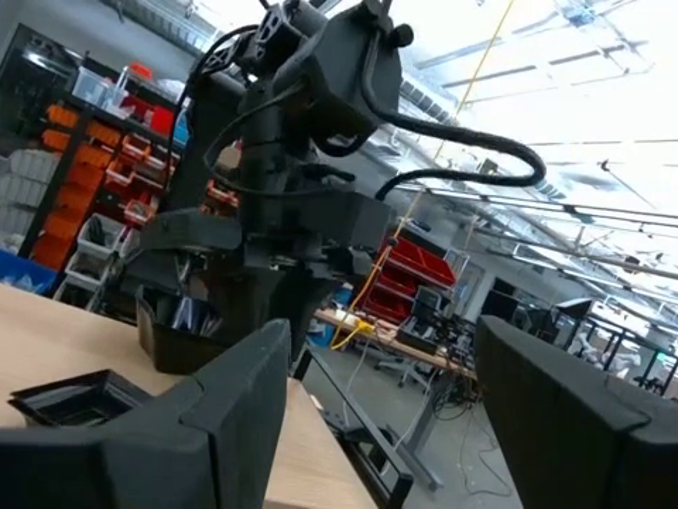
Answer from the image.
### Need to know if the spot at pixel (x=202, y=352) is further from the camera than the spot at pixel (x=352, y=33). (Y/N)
Y

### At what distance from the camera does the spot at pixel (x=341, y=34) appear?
around 0.257 m

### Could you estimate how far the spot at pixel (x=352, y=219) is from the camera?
around 0.281 m

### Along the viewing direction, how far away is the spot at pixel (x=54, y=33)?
around 4.140 m

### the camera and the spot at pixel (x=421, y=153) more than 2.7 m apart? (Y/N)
Y

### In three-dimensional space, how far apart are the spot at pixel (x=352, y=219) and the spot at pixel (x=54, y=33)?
around 5.096 m

